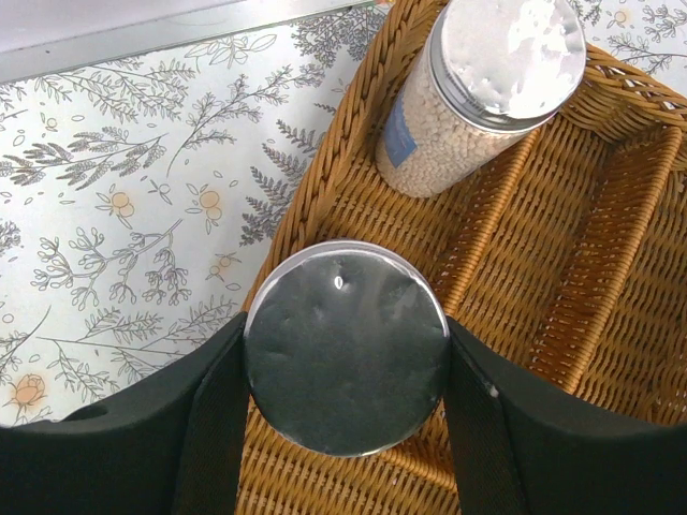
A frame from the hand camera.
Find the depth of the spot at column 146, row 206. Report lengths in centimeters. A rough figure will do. Along the camera's viewing axis, the spot at column 146, row 206 is 31 cm out.
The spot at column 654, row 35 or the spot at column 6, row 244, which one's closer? In the comparison between the spot at column 6, row 244 and the spot at column 654, row 35, the closer to the camera is the spot at column 6, row 244.
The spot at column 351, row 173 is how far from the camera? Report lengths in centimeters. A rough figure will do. In camera coordinates, the spot at column 351, row 173 has a depth of 31 cm.
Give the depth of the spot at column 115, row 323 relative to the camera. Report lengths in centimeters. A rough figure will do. From the lens, the spot at column 115, row 323 is about 30 cm away.
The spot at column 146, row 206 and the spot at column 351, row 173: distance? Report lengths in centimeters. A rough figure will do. The vector from the spot at column 146, row 206 to the spot at column 351, row 173 has a length of 14 cm.
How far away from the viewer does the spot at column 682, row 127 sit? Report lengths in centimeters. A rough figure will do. In this image, the depth of the spot at column 682, row 127 is roughly 28 cm.
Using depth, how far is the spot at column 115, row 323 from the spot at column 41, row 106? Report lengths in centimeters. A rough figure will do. A string stretched from the spot at column 115, row 323 to the spot at column 41, row 106 would measure 15 cm.
